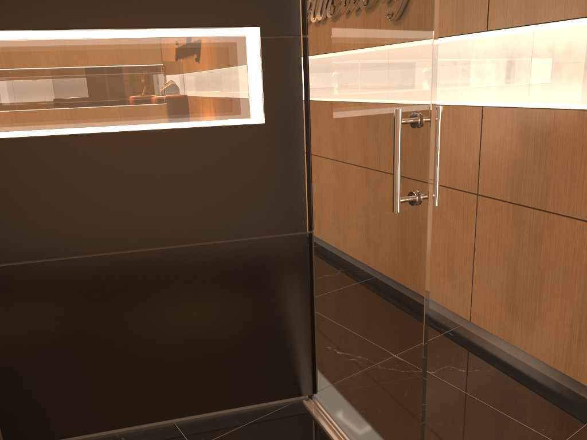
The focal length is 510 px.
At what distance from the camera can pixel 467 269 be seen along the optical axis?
3.20 meters

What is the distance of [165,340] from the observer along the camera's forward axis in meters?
2.37

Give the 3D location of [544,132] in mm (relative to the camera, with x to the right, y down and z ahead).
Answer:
(1257, -438, 2548)

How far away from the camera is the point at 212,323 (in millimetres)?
2407

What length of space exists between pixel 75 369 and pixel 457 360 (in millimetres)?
2083

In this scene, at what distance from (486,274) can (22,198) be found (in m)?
2.50

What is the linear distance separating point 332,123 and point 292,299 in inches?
35.8

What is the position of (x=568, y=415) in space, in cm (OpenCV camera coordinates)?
(134, 95, 249)

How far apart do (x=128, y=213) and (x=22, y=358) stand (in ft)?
2.62

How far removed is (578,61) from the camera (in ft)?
7.66

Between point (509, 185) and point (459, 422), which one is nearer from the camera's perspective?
point (459, 422)

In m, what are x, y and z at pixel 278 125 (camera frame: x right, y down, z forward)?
(-0.06, -0.42, 2.25)

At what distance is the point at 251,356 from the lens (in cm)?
250

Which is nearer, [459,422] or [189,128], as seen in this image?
[189,128]

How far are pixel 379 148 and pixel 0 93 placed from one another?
147 cm

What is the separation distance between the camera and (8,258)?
6.95ft

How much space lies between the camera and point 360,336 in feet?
6.78

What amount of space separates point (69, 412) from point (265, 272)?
1.11 meters

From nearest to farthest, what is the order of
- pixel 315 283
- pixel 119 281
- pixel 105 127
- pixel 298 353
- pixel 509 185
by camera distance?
pixel 105 127, pixel 119 281, pixel 315 283, pixel 298 353, pixel 509 185

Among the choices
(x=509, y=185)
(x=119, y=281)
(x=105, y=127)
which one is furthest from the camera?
(x=509, y=185)

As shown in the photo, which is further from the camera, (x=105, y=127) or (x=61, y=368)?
(x=61, y=368)

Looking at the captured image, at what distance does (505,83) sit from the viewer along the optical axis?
8.95 feet

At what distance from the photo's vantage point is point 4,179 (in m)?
2.04
